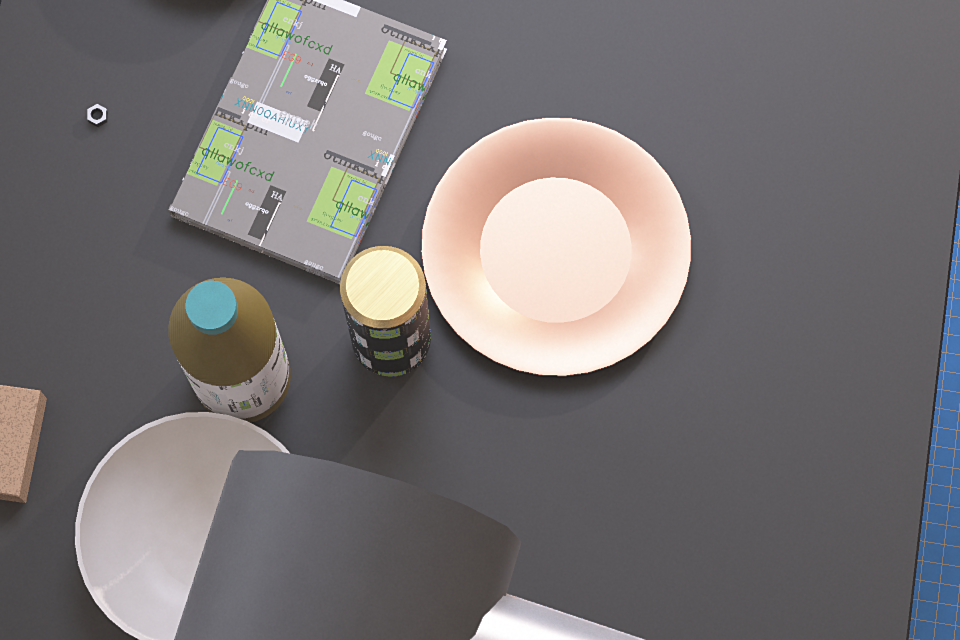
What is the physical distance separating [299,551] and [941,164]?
0.91m

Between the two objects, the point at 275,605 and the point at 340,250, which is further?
the point at 340,250

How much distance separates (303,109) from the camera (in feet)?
5.16

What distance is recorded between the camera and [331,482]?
2.549 ft

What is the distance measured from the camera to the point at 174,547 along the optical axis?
150.6cm

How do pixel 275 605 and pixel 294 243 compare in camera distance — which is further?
pixel 294 243

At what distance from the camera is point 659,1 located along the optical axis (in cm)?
161.0

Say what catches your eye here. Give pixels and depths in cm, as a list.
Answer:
- nut [93, 111]: 158.6 cm
- plate [556, 246]: 155.9 cm

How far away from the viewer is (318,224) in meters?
1.55

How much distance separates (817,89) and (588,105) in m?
0.16

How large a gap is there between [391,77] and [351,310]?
0.23 m

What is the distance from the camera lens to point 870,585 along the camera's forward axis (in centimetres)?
150.2

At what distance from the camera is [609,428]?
1530 millimetres

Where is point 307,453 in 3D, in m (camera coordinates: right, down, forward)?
(-0.115, 0.089, 1.527)

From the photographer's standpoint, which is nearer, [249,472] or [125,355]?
[249,472]

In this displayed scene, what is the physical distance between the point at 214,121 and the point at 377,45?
12.4 centimetres

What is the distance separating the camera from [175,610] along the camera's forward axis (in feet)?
4.89

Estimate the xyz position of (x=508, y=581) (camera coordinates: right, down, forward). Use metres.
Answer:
(0.010, 0.093, 0.818)
